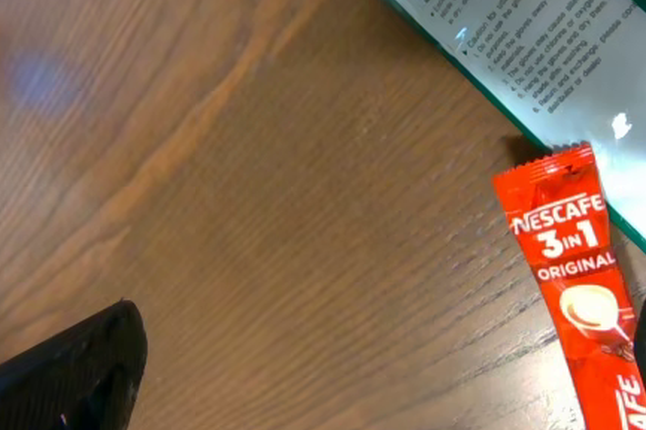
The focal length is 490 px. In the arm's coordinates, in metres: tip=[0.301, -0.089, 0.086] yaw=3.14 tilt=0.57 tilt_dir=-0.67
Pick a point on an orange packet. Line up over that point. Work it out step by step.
Orange packet: at (551, 190)
Going straight down, the gripper lands at: (500, 239)
Gap right in the picture: about 0.020 m
Gap up in the picture: about 0.022 m
Picture right, in the arm's axes = (cos(yaw), sin(yaw)) = (cos(3.14), sin(3.14)) = (-1.000, 0.002)
Picture up, in the arm's axes = (-sin(yaw), cos(yaw)) = (-0.002, -1.000)
Move = gap right * picture right + gap up * picture up = 0.020 * (-1.000, 0.002) + 0.022 * (-0.002, -1.000) = (-0.020, -0.022) m
Goal = tip + move = (0.301, -0.089) + (-0.020, -0.022) = (0.281, -0.111) m
Length of the move = sqrt((-0.020)^2 + (-0.022)^2) = 0.030 m
Lined up before moving (within 0.02 m)? 0.030 >= 0.02, so no
